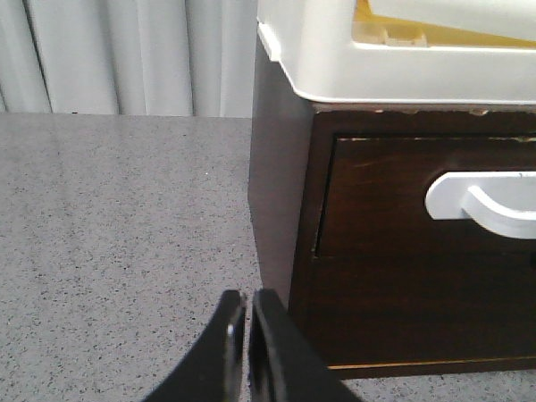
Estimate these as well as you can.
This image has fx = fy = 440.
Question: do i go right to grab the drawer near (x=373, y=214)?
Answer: Yes

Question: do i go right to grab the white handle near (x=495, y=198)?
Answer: Yes

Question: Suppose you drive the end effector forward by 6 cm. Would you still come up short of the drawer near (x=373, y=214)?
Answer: Yes

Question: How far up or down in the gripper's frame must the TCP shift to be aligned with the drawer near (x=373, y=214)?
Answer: Down: 2.5 cm

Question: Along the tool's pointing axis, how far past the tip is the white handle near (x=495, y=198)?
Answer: About 12.3 cm

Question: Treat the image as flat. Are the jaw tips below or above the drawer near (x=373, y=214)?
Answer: Below

